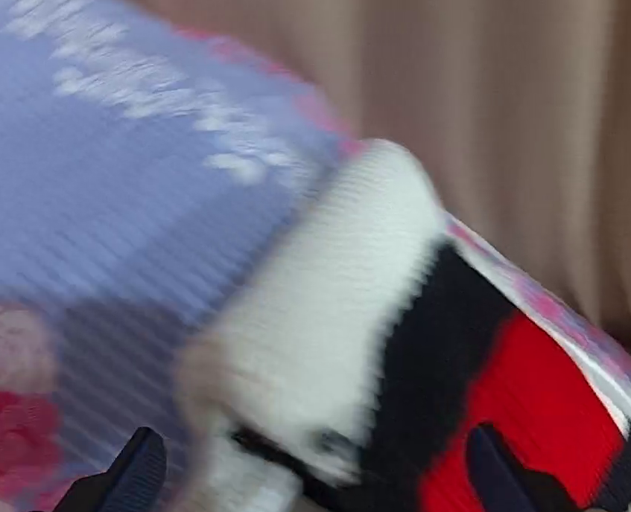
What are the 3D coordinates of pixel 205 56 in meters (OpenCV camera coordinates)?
(-0.076, -0.143, 0.296)

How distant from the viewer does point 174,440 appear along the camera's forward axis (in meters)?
0.148

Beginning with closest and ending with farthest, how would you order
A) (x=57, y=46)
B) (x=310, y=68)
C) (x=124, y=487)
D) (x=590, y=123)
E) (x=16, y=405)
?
(x=124, y=487) < (x=16, y=405) < (x=57, y=46) < (x=590, y=123) < (x=310, y=68)

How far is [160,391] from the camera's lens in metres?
0.154

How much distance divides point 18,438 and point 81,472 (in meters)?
0.025

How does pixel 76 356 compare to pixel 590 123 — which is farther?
pixel 590 123

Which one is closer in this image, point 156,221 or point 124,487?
point 124,487

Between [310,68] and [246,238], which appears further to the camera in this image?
[310,68]

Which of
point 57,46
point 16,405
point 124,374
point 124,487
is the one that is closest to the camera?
point 124,487

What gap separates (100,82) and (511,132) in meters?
0.260

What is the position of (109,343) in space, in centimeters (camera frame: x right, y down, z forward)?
(-7.5, 3.1, 15.4)

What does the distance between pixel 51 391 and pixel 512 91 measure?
0.988ft

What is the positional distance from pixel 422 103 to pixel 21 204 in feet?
0.870

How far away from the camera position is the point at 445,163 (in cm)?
33.7

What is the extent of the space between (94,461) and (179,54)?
0.252m

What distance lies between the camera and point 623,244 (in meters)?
0.292

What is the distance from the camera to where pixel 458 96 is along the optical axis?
11.61 inches

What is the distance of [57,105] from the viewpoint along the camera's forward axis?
0.196 meters

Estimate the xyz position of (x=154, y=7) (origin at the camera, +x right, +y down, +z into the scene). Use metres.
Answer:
(-0.134, -0.215, 0.332)

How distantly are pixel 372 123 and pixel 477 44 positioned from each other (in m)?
0.111

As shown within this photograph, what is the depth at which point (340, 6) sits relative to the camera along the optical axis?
0.961 feet

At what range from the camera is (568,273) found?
13.57 inches

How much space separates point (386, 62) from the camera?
308 millimetres
